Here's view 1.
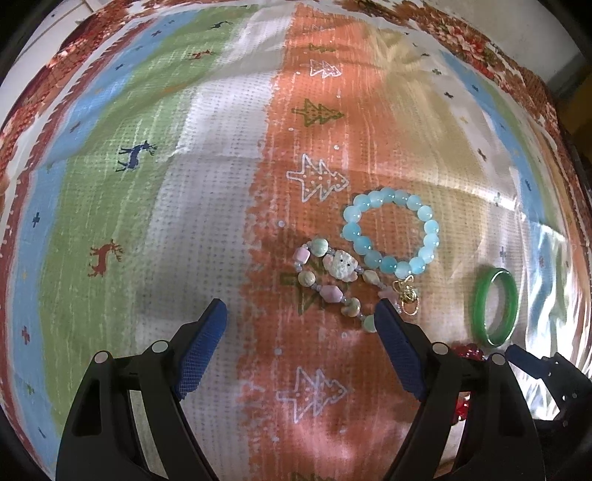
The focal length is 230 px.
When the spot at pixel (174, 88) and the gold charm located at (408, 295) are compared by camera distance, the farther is the spot at pixel (174, 88).
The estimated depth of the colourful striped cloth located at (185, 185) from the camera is 13.3 cm.
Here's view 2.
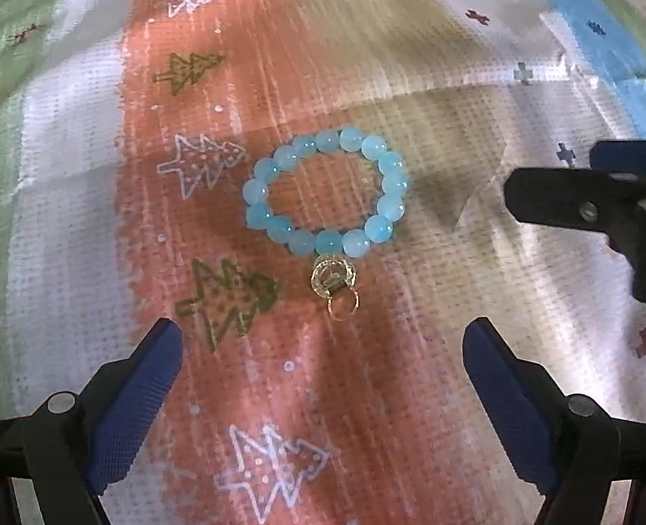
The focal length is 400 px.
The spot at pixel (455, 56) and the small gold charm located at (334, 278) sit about 15.4 cm from each other.
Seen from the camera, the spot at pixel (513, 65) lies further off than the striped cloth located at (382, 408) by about 6.1 cm.
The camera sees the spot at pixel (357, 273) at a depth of 16.1 cm.
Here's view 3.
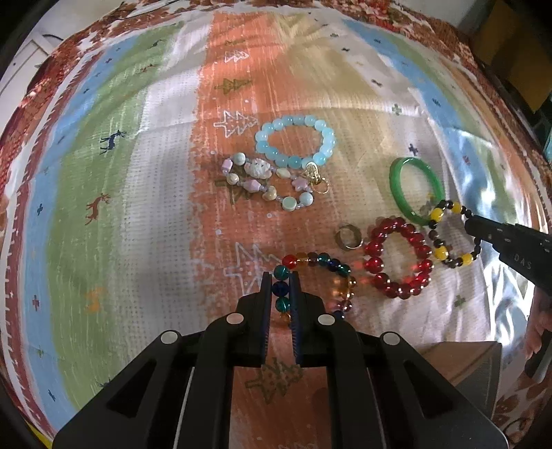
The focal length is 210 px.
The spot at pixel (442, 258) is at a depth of 16.1 cm.
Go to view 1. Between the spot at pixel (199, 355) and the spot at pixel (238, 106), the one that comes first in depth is the spot at pixel (199, 355).
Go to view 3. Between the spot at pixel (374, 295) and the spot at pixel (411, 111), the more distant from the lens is the spot at pixel (411, 111).
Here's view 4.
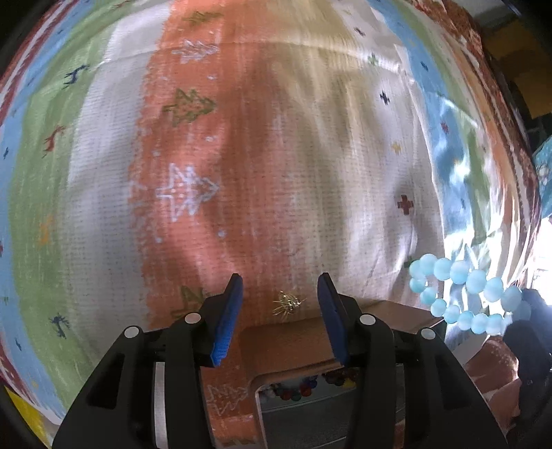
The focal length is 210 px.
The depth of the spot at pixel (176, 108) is 12.9 cm.
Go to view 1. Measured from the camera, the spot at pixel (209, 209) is 13.2 cm away.
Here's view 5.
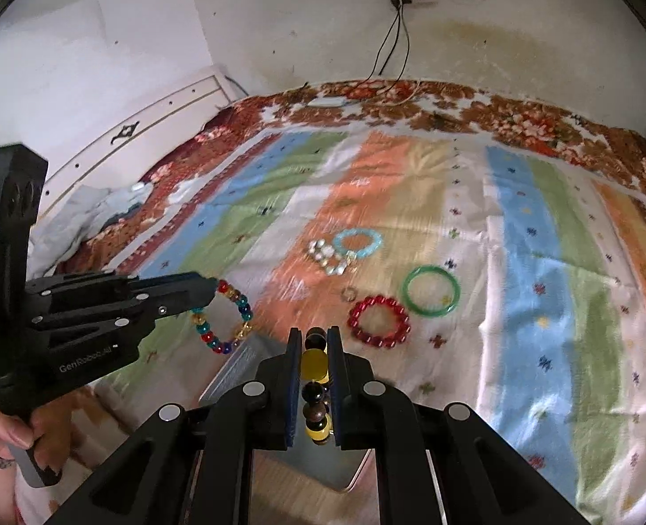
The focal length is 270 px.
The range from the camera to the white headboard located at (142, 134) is 81.8 cm.
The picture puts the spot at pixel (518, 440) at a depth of 17.1 cm.
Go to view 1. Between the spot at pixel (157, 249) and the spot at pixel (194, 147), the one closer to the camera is the spot at pixel (157, 249).
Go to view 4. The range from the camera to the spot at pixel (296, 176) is 15.2 cm.
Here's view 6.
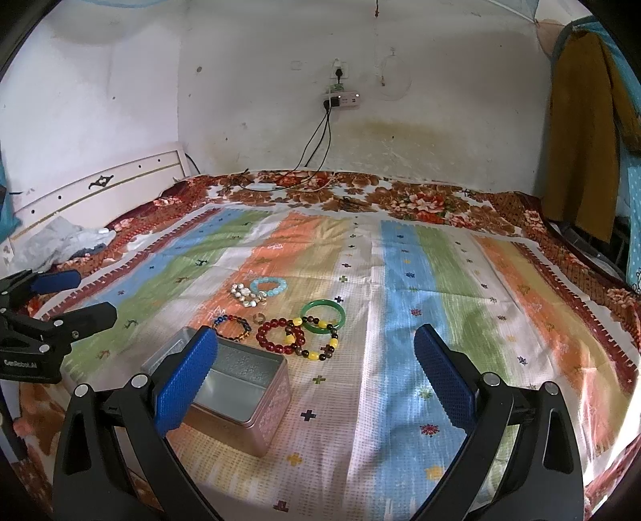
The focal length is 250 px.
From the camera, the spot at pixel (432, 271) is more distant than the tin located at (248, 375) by 25.9 cm.
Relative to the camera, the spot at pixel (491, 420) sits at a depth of 4.6 cm.
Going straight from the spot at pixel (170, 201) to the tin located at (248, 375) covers 103.4 cm.
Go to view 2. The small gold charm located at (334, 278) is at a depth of 16.0 cm.
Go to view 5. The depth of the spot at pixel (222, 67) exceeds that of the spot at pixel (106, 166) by 35.4 cm.
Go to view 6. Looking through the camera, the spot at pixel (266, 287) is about 46.9 cm away.
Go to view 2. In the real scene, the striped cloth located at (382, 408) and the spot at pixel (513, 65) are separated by 21.0 cm, point to point.
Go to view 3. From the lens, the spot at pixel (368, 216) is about 16.6 cm away.
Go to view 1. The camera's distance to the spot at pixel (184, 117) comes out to 14.6 cm.
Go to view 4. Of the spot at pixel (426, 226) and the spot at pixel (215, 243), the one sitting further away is the spot at pixel (426, 226).
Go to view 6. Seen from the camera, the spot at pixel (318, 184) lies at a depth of 110.6 cm.
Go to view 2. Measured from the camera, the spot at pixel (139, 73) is 19.4 cm away.
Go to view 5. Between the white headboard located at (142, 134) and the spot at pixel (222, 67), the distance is 58.1 cm.
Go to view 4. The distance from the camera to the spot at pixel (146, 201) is 12.3 cm.
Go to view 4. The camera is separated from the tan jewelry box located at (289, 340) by 12.1 cm.
